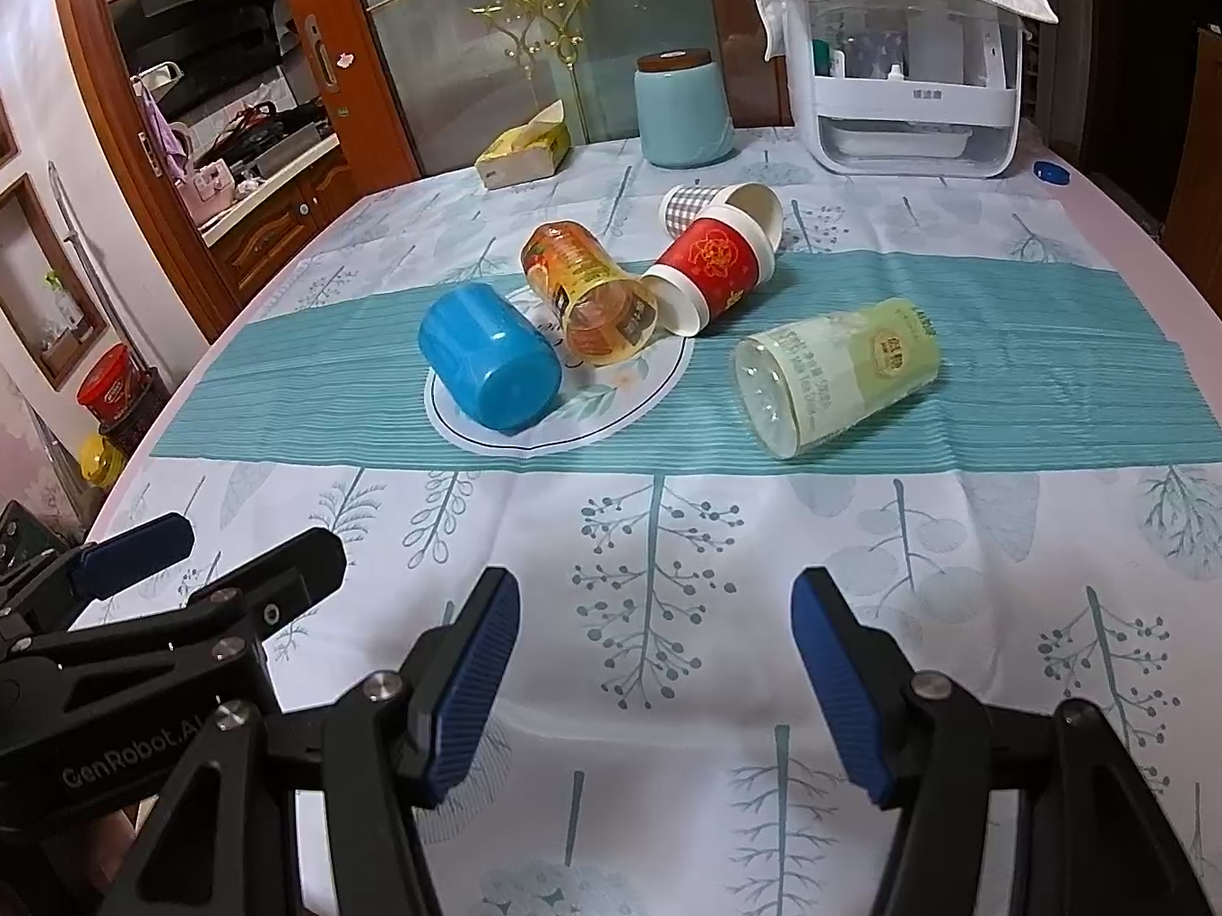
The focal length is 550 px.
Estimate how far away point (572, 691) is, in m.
0.222
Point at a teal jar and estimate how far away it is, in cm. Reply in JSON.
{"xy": [685, 125], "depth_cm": 55.2}
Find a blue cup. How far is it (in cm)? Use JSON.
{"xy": [485, 352], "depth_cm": 31.3}
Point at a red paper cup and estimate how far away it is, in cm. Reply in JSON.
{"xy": [720, 259], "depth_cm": 34.3}
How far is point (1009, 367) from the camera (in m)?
0.306
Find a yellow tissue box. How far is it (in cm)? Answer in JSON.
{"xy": [525, 153], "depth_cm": 62.4}
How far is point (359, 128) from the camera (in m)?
0.741
